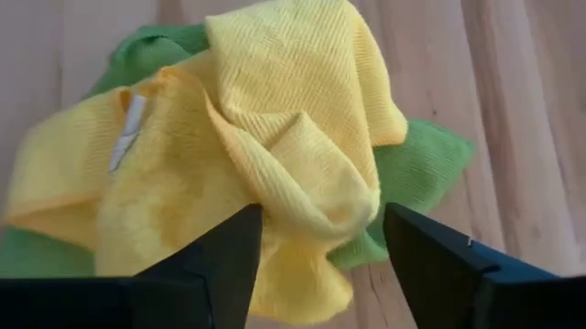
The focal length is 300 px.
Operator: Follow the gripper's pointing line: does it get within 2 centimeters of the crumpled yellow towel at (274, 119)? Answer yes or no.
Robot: no
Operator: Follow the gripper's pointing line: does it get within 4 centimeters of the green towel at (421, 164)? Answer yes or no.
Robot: no
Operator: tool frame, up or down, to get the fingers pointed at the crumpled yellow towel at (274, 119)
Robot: up
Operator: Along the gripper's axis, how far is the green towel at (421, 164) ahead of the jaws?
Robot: about 6.3 centimeters
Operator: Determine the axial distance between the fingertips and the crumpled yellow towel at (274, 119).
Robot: about 2.5 centimeters
